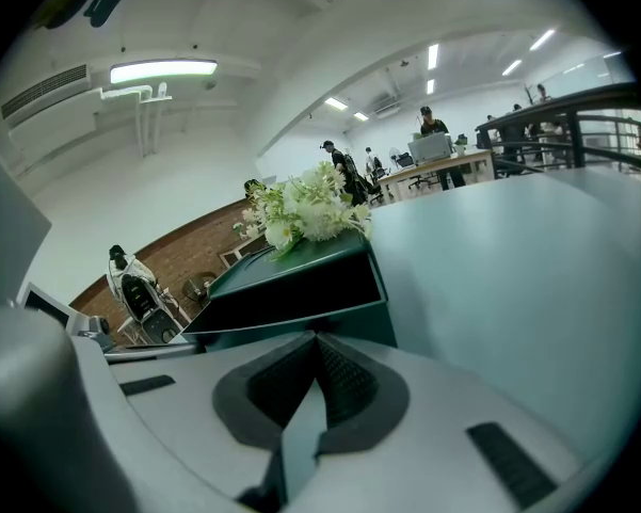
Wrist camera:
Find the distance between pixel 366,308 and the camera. 10.2 cm.
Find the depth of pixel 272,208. 23.3 cm.
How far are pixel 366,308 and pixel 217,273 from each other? 298.2 cm.
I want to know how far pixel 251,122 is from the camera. 239.2 cm.
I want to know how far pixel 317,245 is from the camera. 19.5 cm.
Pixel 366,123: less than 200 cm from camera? No.
